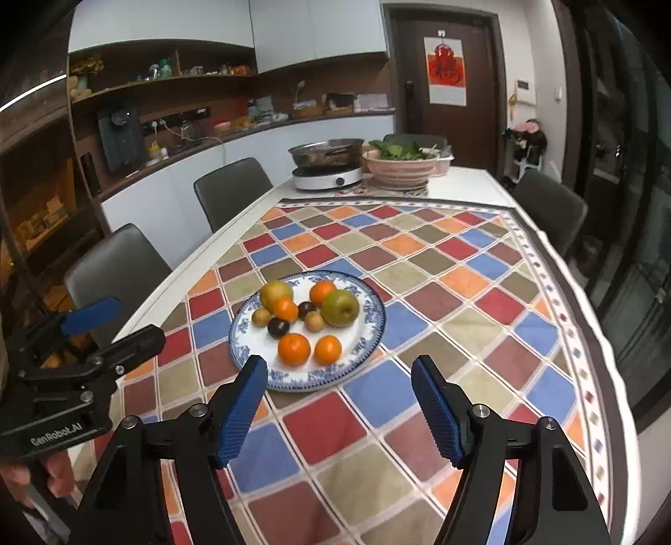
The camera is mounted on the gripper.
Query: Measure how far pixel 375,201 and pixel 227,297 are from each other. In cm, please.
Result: 48.1cm
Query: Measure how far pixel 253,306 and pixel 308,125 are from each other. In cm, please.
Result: 186.0cm
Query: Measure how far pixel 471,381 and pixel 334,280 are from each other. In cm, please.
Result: 25.4cm
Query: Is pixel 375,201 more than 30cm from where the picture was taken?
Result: yes
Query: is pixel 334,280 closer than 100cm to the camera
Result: yes
